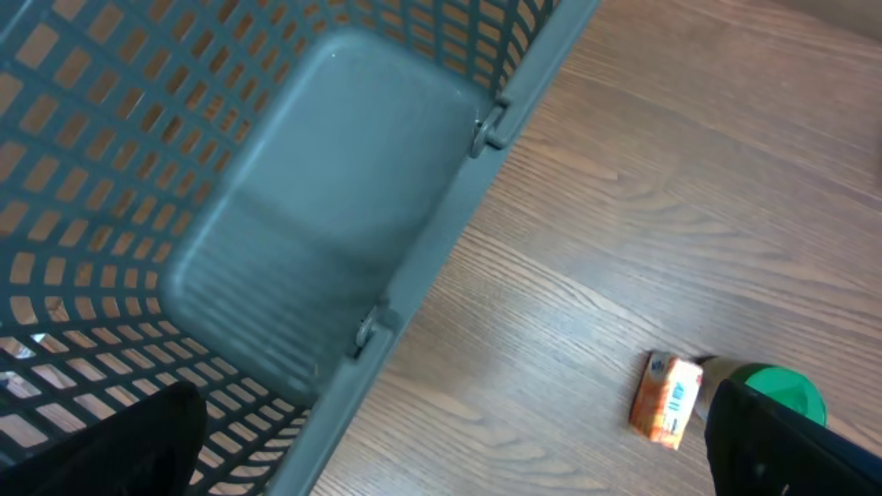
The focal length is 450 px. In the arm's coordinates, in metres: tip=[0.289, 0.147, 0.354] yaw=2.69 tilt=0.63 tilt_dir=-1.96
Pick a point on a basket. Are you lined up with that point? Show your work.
Basket: pixel (255, 145)
Spot straight below the gripper: (459, 344)
Offset right in the image ≈ -0.214 m
Offset up in the image ≈ 0.204 m
Image right, in the arm's axes = (cos(yaw), sin(yaw)) = (cos(2.69), sin(2.69)) = (-0.900, 0.436)
Image up, in the arm's axes = (-sin(yaw), cos(yaw)) = (-0.436, -0.900)
Move = offset right * image right + offset up * image up = -0.214 * (-0.900, 0.436) + 0.204 * (-0.436, -0.900) = (0.104, -0.277) m
Target = tip + move = (0.289, 0.147) + (0.104, -0.277) = (0.393, -0.130) m
Distance to move = sqrt(0.104^2 + (-0.277)^2) = 0.296 m
Lined up (within 0.02 m)? 0.296 >= 0.02, so no
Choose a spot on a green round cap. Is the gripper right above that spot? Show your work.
Green round cap: pixel (776, 380)
Spot straight below the gripper: (459, 344)
Offset right in the image ≈ 0.252 m
Offset up in the image ≈ -0.024 m
Image right, in the arm's axes = (cos(yaw), sin(yaw)) = (cos(2.69), sin(2.69)) = (-0.900, 0.436)
Image up, in the arm's axes = (-sin(yaw), cos(yaw)) = (-0.436, -0.900)
Move = offset right * image right + offset up * image up = 0.252 * (-0.900, 0.436) + (-0.024) * (-0.436, -0.900) = (-0.216, 0.131) m
Target = tip + move = (0.289, 0.147) + (-0.216, 0.131) = (0.073, 0.278) m
Distance to move = sqrt((-0.216)^2 + 0.131^2) = 0.253 m
Lined up (within 0.02 m)? 0.253 >= 0.02, so no
